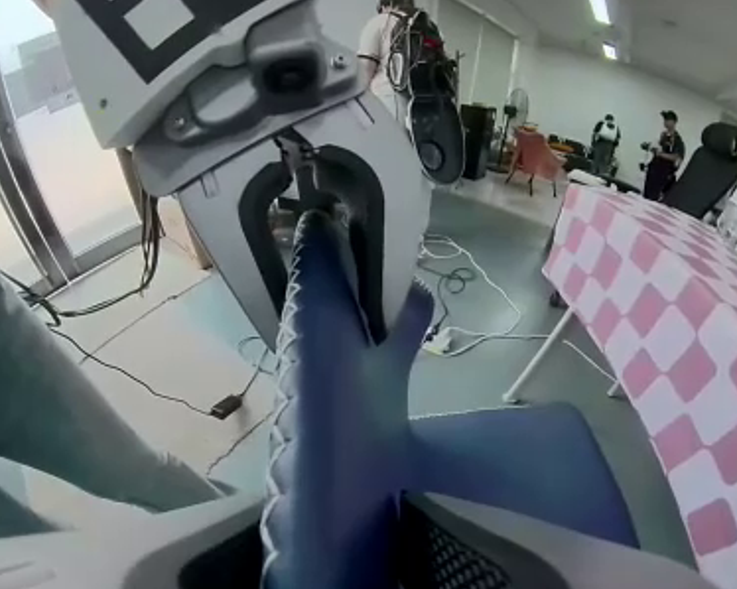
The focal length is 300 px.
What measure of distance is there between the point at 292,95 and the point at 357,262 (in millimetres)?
79

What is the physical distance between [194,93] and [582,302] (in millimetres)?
754

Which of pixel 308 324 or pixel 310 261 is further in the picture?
pixel 310 261

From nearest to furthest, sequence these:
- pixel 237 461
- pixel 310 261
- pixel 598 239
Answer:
pixel 310 261
pixel 598 239
pixel 237 461

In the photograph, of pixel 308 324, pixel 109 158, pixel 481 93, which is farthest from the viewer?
pixel 481 93

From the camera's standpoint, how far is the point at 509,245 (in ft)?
7.005

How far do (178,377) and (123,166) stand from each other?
1.666 meters

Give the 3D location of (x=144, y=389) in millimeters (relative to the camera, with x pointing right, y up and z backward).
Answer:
(-875, -338, -939)

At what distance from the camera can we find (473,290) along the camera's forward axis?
1573mm

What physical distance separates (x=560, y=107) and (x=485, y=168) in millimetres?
2358

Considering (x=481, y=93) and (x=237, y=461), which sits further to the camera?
(x=481, y=93)

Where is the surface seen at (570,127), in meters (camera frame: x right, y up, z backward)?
(3.550, 3.102, -4.569)

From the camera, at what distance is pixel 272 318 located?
5.25 inches

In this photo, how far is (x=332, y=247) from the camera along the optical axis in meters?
0.145

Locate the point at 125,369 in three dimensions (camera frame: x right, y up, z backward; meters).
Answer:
(-1.036, -0.279, -1.008)

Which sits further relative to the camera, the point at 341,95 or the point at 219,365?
the point at 219,365

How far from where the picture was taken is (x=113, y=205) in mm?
1777

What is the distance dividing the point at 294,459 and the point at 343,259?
0.327ft

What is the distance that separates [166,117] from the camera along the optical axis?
0.100 meters

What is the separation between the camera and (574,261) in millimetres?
638

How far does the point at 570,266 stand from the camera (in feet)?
2.137

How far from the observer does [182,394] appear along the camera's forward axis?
936mm

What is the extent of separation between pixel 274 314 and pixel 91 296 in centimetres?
207.1
